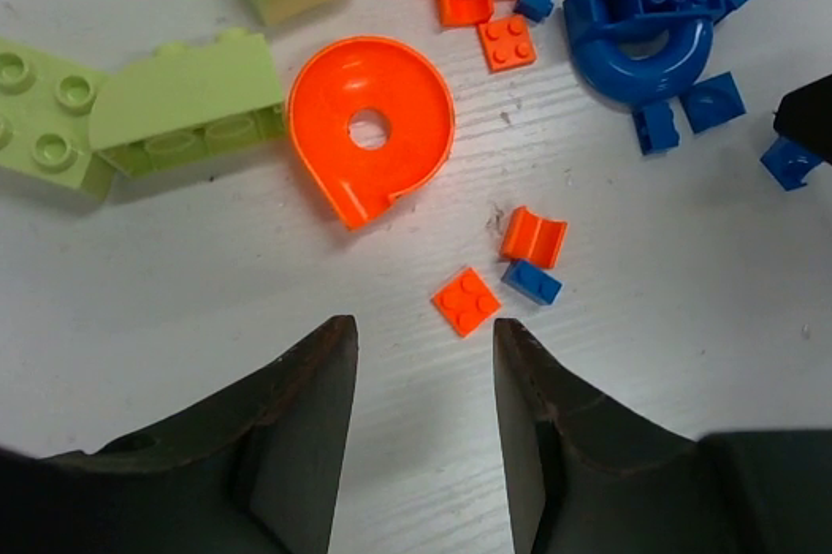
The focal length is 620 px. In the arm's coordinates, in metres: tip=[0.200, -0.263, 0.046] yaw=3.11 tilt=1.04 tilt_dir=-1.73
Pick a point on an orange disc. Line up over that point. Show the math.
Orange disc: pixel (360, 73)
Going straight down, the gripper lands at: (409, 334)
Offset right in the picture: about -0.016 m
Offset up in the picture: about 0.075 m
Picture right, in the arm's axes = (cos(yaw), sin(yaw)) = (cos(3.11), sin(3.11)) = (-1.000, 0.032)
Picture up, in the arm's axes = (-sin(yaw), cos(yaw)) = (-0.032, -1.000)
Move = offset right * picture right + offset up * picture up = -0.016 * (-1.000, 0.032) + 0.075 * (-0.032, -1.000) = (0.014, -0.076) m
Goal = tip + move = (0.200, -0.263) + (0.014, -0.076) = (0.214, -0.339) m
Length of the move = sqrt(0.014^2 + (-0.076)^2) = 0.077 m
Lined up before moving (within 0.02 m)? 0.077 >= 0.02, so no
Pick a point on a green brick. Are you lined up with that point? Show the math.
Green brick: pixel (21, 103)
Going straight down, the gripper lands at: (409, 334)
Offset right in the picture: about -0.102 m
Offset up in the picture: about 0.058 m
Picture right, in the arm's axes = (cos(yaw), sin(yaw)) = (cos(3.11), sin(3.11)) = (-1.000, 0.032)
Picture up, in the arm's axes = (-sin(yaw), cos(yaw)) = (-0.032, -1.000)
Move = offset right * picture right + offset up * picture up = -0.102 * (-1.000, 0.032) + 0.058 * (-0.032, -1.000) = (0.100, -0.061) m
Goal = tip + move = (0.200, -0.263) + (0.100, -0.061) = (0.300, -0.324) m
Length of the move = sqrt(0.100^2 + (-0.061)^2) = 0.117 m
Lined up (within 0.02 m)? 0.117 >= 0.02, so no
